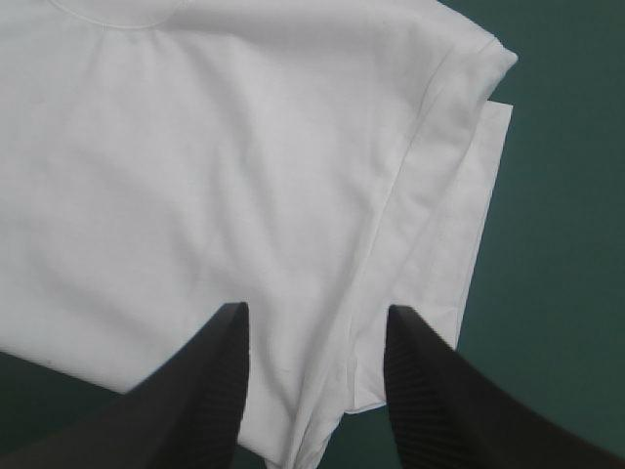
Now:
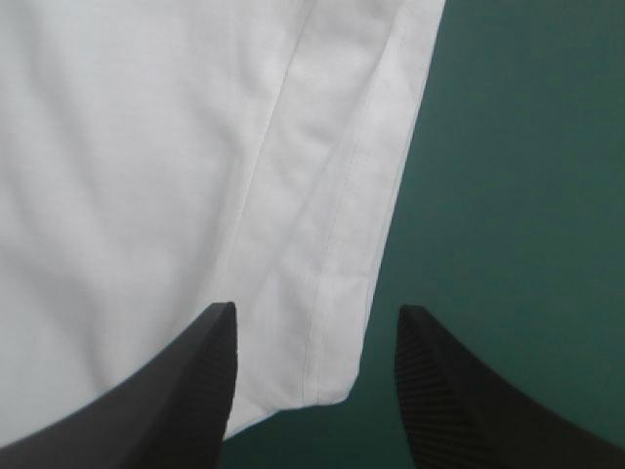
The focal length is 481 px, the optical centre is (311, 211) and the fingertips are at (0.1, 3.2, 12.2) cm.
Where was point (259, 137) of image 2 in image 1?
[383, 202]
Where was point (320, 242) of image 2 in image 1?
[422, 280]
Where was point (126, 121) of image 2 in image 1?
[298, 190]
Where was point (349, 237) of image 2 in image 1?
[443, 277]
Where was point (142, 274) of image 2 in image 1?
[301, 289]
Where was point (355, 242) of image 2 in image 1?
[448, 281]
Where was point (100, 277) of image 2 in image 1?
[274, 290]
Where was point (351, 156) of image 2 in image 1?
[444, 220]
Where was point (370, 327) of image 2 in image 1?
[459, 348]
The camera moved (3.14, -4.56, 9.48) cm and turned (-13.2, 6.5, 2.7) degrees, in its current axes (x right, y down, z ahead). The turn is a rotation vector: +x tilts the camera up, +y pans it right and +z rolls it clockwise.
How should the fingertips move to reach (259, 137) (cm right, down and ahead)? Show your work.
Match in image 1: (383, 202)
Lens distortion: small
Without the rotation = (383, 202) rotated by (13.2, -6.5, -2.7) degrees = (326, 87)
Parallax in x = 326 - 259 = 67 px
Pixels from centre = 326 - 311 = 15 px
Depth = (focal length * move right - pixels from centre * move ahead) / parallax = (481 * 3.14 - 15 * 9.48) / 67 = (1510.34 - 142.2) / 67 = 1368.14 / 67 = 20.4 cm
Right of the camera = (x - centre x) * depth / focal length = (259 - 311) * 20.4 / 481 = -2.2 cm
Down from the camera = (y - centre y) * depth / focal length = (137 - 211) * 20.4 / 481 = -3.1 cm
Offset = (right, down, depth) - fingertips = (-2.2, -3.1, 20.4) - (0.1, 3.2, 12.2) = (-2.3, -6.3, 8.2) cm
If I closed now, would that point be between the fingertips? no
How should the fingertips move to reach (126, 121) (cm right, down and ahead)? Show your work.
Match in image 1: (298, 190)
Lens distortion: small
Without the rotation = (298, 190) rotated by (13.2, -6.5, -2.7) degrees = (237, 77)
Parallax in x = 237 - 126 = 111 px
Pixels from centre = 237 - 311 = -74 px
Depth = (focal length * move right - pixels from centre * move ahead) / parallax = (481 * 3.14 - (-74) * 9.48) / 111 = (1510.34 - (-701.52)) / 111 = 2211.86 / 111 = 19.9 cm
Right of the camera = (x - centre x) * depth / focal length = (126 - 311) * 19.9 / 481 = -7.7 cm
Down from the camera = (y - centre y) * depth / focal length = (121 - 211) * 19.9 / 481 = -3.7 cm
Offset = (right, down, depth) - fingertips = (-7.7, -3.7, 19.9) - (0.1, 3.2, 12.2) = (-7.8, -6.9, 7.7) cm
If I closed now, would that point be between the fingertips? no
